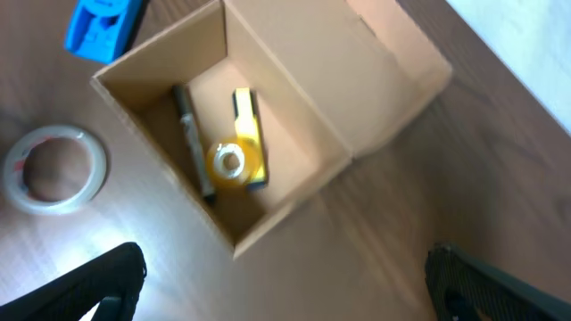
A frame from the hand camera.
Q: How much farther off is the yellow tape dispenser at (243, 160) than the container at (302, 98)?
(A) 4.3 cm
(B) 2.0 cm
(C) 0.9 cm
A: A
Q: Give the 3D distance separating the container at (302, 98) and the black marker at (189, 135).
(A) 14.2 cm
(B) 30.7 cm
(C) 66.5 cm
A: A
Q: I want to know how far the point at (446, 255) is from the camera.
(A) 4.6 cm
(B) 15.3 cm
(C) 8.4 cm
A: C
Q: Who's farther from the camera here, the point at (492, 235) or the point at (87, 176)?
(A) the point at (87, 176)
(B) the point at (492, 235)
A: B
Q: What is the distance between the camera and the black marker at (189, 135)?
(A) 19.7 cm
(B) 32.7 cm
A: B
